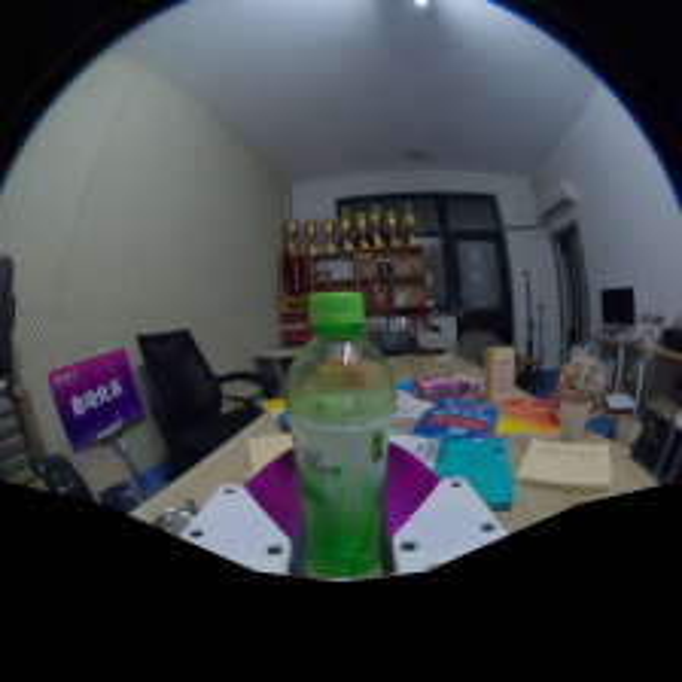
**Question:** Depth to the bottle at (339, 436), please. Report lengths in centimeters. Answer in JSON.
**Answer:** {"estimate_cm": 9.3}

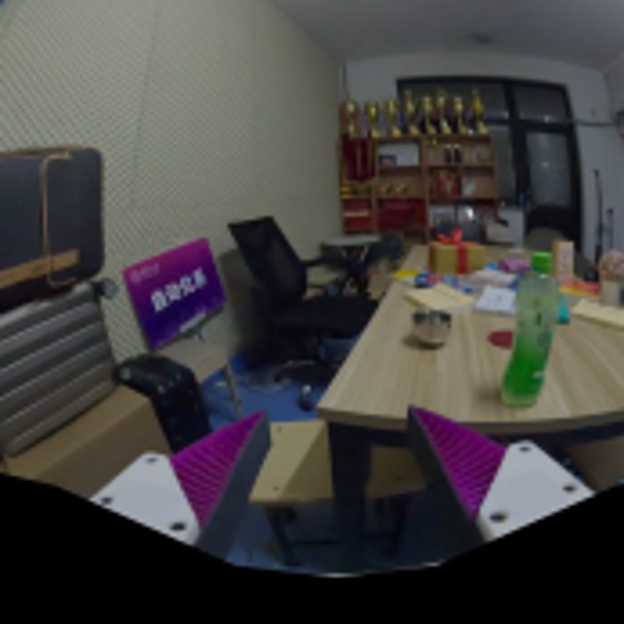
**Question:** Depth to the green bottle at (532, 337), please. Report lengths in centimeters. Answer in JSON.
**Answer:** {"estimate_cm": 32.2}

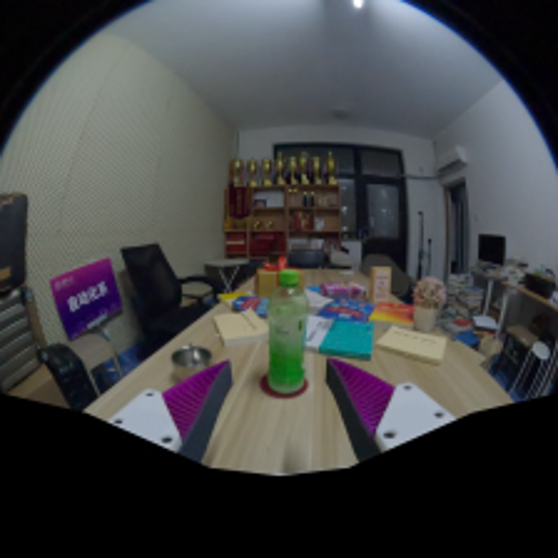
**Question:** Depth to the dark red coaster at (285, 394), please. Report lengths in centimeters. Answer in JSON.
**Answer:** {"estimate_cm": 33.5}

